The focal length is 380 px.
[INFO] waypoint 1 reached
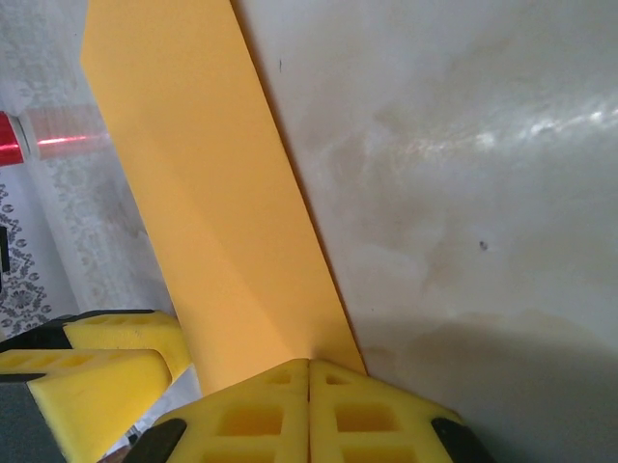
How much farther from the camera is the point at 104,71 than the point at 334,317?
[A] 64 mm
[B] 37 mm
A

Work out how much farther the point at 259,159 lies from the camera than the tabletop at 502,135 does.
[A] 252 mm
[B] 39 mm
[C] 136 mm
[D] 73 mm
B

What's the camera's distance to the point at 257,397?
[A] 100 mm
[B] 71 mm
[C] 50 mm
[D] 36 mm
B

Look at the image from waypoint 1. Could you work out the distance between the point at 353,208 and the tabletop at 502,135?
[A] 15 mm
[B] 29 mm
B

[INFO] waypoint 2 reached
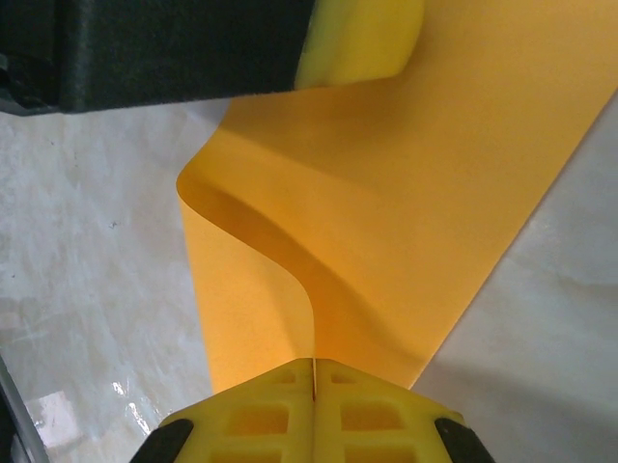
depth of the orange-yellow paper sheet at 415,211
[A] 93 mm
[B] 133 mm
A

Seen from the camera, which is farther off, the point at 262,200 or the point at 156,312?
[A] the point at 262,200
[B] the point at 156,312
B

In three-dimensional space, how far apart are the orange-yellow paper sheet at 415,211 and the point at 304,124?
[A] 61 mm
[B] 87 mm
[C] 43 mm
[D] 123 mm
C

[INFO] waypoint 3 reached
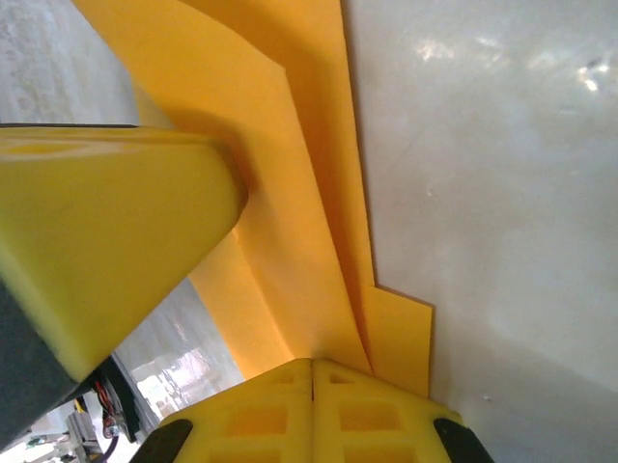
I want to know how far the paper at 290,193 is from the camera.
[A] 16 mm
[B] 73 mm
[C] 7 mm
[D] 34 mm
B

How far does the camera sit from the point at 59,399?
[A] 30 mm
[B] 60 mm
B

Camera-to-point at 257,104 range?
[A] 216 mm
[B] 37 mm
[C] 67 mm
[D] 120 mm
C

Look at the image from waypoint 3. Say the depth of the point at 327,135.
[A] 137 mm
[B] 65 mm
B

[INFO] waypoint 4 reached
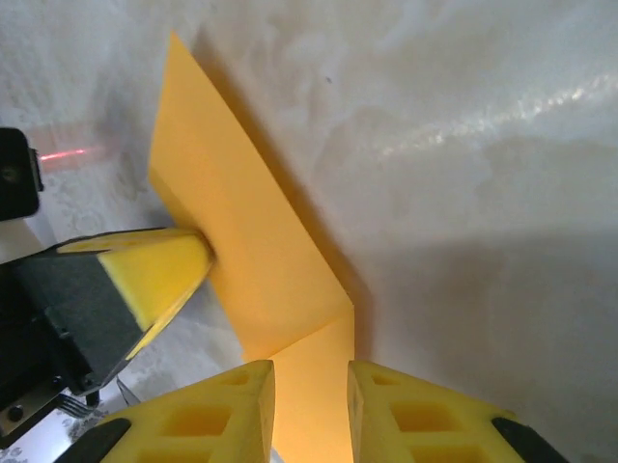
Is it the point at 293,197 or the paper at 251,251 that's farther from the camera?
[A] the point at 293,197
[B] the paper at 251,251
B

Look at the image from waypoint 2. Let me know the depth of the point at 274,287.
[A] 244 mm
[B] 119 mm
B

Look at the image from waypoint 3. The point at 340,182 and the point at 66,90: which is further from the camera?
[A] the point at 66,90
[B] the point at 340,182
A

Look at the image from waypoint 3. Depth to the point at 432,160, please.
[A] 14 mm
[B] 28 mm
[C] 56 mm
C

